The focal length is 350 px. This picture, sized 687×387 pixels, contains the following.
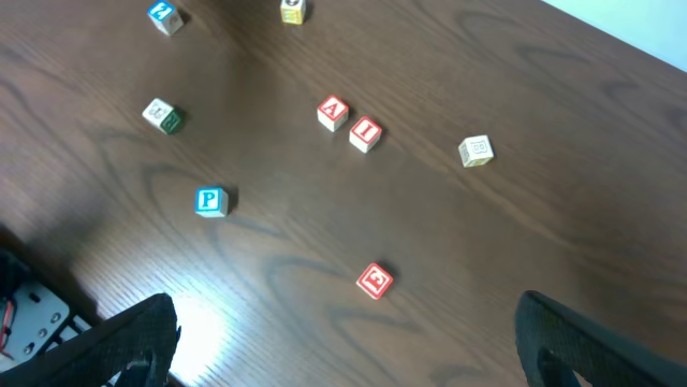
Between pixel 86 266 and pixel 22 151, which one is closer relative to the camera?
pixel 86 266

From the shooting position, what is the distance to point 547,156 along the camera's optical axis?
473 millimetres

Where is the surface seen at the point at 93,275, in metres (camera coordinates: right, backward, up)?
(-0.301, -0.422, -0.103)

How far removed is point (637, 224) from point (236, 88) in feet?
1.861

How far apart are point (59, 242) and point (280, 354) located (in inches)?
12.24

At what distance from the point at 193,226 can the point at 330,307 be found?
19.9 centimetres

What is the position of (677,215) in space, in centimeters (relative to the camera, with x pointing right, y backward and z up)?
(44.0, -45.1, -3.1)

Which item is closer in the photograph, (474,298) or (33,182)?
(474,298)

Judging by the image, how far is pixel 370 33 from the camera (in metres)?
0.526

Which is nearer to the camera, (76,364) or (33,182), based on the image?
(76,364)

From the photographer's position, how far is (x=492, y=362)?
0.398m

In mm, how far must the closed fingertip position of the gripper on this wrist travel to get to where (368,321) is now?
338

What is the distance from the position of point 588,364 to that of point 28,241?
0.572 metres

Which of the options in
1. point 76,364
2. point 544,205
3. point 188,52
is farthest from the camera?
point 188,52

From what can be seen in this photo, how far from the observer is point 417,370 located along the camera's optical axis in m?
0.396

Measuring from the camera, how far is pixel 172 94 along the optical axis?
0.493 m

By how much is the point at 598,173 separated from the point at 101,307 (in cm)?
65.6

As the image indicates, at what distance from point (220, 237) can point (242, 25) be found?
32.3cm

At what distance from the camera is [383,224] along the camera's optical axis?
444 mm

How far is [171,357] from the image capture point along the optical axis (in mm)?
95

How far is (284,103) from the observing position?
490 mm

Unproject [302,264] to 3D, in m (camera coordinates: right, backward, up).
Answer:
(-0.047, -0.428, -0.090)

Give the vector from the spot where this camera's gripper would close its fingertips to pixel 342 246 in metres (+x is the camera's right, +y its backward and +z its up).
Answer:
(0.003, -0.340, -0.034)

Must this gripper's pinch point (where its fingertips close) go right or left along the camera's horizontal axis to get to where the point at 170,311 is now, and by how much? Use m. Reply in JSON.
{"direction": "left", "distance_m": 0.047}

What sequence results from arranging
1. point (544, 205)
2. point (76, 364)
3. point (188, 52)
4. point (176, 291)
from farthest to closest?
point (188, 52), point (544, 205), point (176, 291), point (76, 364)

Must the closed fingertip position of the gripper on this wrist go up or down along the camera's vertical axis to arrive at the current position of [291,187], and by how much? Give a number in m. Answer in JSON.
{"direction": "up", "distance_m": 0.040}

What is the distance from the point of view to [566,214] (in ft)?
1.475
